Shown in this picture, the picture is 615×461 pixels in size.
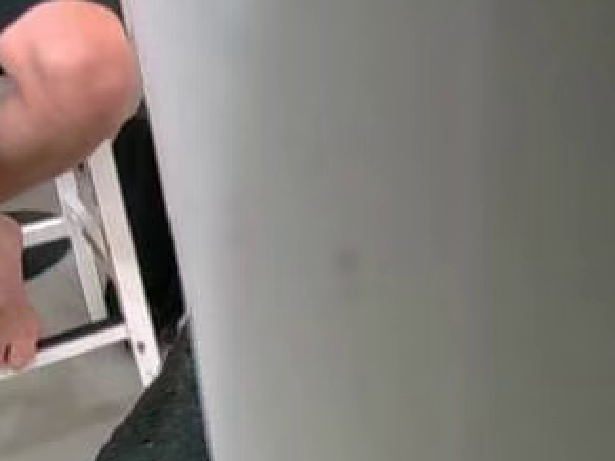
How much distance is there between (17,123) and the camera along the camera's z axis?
94.9 centimetres

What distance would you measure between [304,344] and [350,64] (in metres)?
0.02

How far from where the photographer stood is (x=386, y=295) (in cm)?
5.2

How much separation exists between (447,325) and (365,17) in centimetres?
1.9

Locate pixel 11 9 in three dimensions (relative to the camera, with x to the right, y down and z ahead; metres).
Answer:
(-0.314, -0.237, 0.934)

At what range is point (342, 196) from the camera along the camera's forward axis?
50 mm

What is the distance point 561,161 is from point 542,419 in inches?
0.67

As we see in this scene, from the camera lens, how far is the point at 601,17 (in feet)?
0.13

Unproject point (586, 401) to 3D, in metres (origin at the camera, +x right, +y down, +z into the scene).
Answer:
(0.017, 0.010, 0.050)

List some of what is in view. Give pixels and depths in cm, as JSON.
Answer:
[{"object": "leg", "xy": [601, 188], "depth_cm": 4.4}]

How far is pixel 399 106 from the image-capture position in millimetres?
46

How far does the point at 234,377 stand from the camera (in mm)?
62

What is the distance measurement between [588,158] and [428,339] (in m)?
0.01

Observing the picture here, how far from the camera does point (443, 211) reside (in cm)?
4.8

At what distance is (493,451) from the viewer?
2.09 inches
